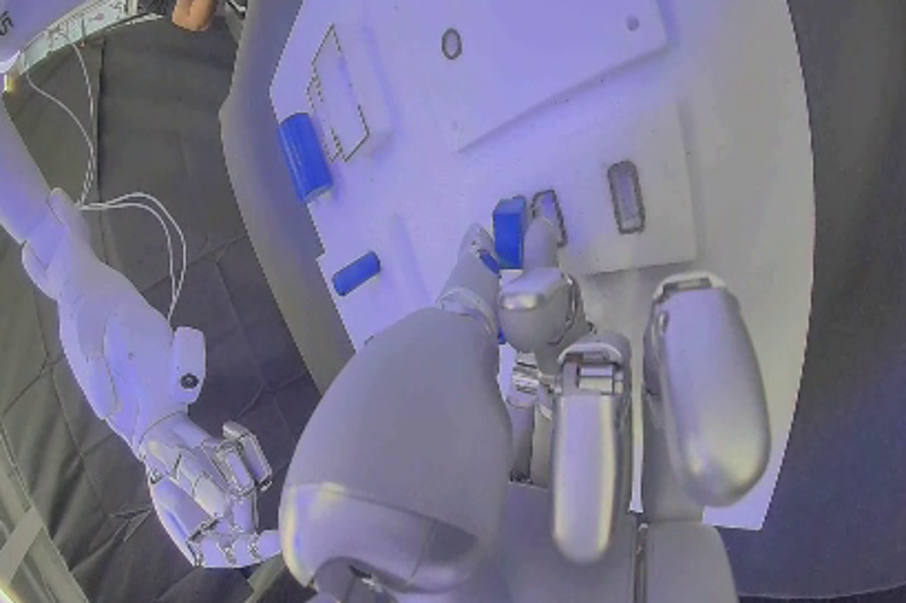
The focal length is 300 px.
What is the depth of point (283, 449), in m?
0.995
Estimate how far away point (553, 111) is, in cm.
12.0
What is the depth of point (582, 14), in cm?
9.0
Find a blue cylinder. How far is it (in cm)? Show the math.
Location: (301, 149)
Edge pixels: (291, 115), (317, 195)
Apparent span = √((317 - 291)² + (195 - 115)²) = 84 px
Physical span ≈ 6.5 cm
Distance from the camera = focal length · physical span / apparent span = 300 · 6.5 / 84 = 23.2 cm
